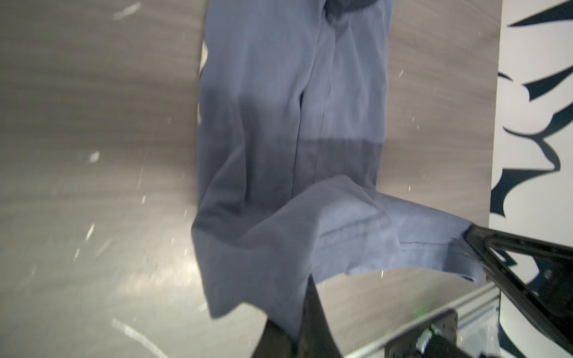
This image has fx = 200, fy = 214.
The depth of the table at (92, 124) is 0.161 metres.
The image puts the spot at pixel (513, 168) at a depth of 0.476 metres.
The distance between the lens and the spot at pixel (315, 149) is 0.242 metres.
